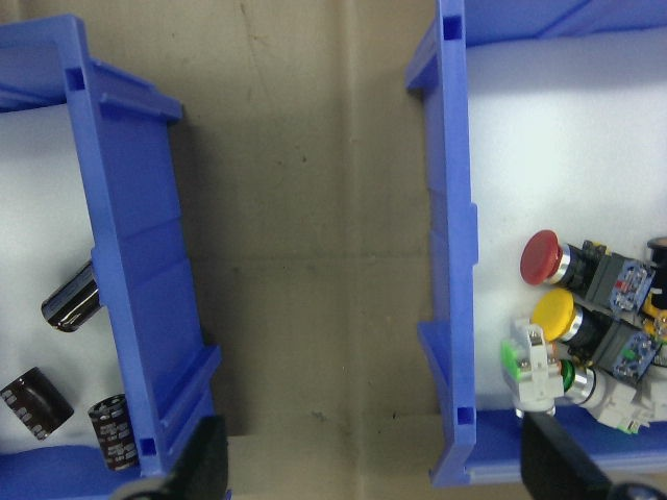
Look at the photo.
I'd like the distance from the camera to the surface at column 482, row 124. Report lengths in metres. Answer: It's roughly 0.341 m from the lens.
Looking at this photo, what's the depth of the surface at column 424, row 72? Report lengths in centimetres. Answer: Around 29.5 cm.
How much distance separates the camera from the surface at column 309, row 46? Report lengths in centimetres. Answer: Its depth is about 34.8 cm.
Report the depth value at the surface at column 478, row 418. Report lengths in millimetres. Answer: Roughly 377 mm.
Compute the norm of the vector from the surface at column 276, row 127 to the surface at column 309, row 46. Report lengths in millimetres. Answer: I get 62 mm.
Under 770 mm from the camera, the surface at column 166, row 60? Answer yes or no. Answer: Yes.
